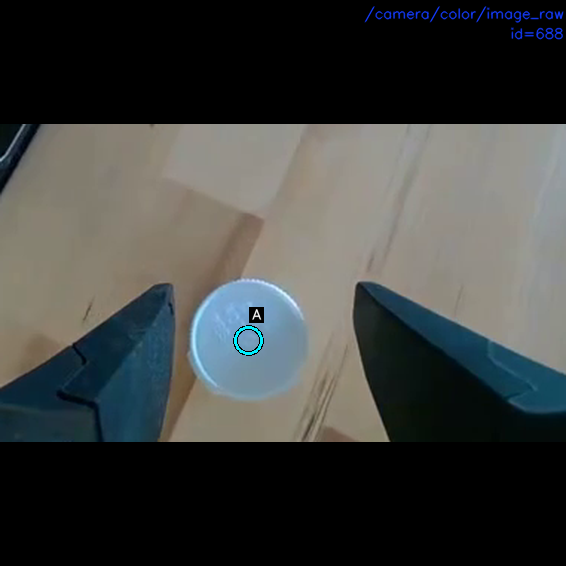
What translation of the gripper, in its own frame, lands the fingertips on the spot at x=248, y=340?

0.6 cm left, 0.7 cm down, 0.5 cm back

